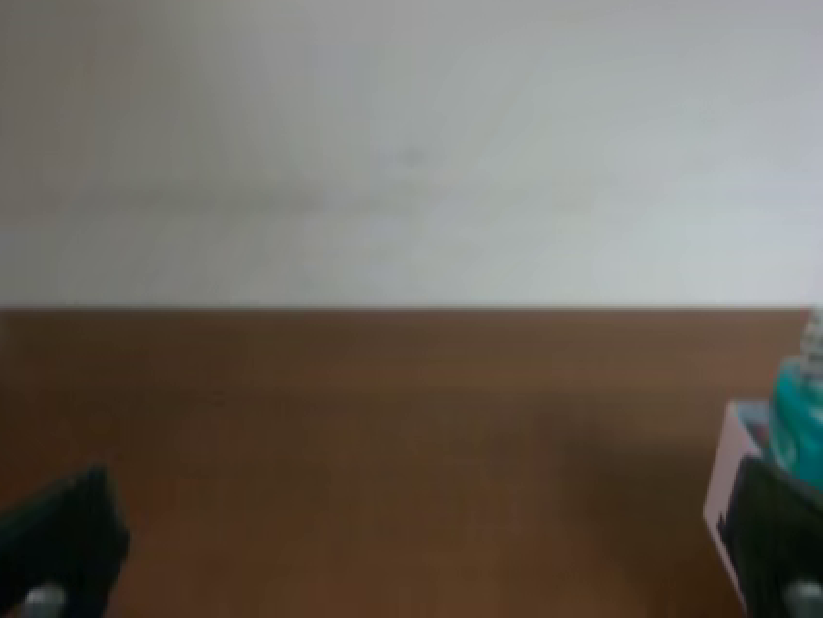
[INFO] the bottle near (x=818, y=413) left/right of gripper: Right
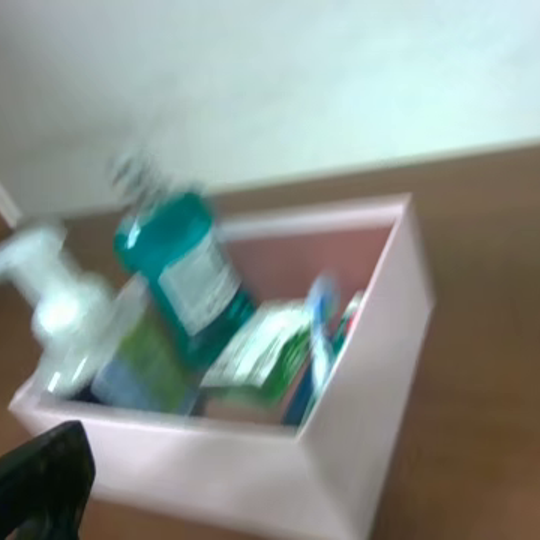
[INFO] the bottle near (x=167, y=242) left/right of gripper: Left
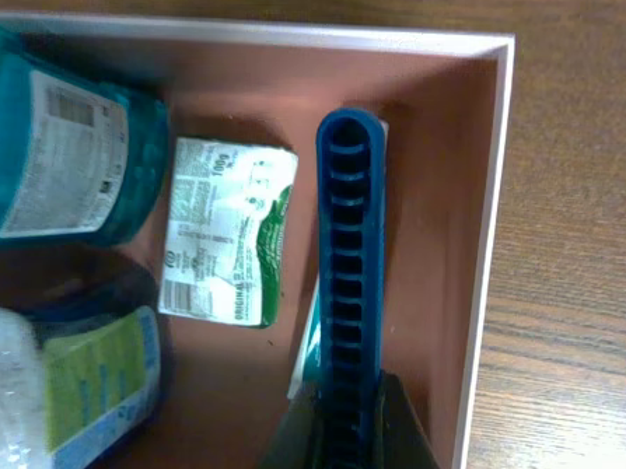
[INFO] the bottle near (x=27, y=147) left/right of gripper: Left
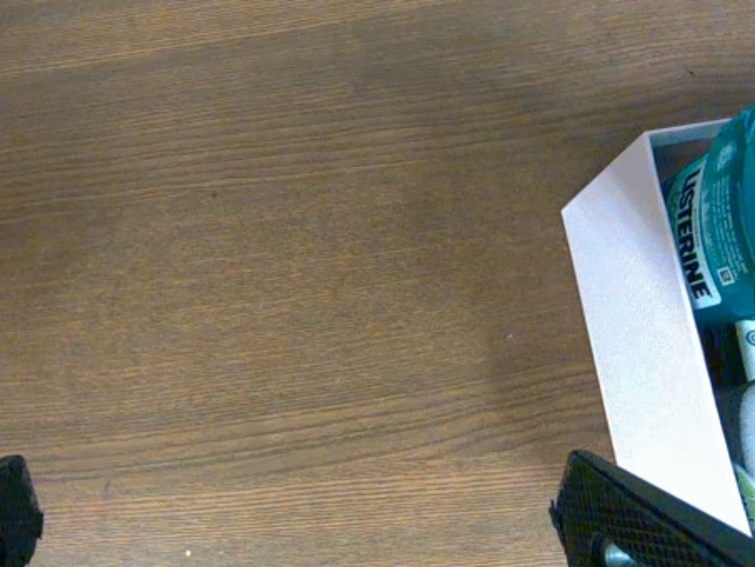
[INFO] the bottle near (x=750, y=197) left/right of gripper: Right
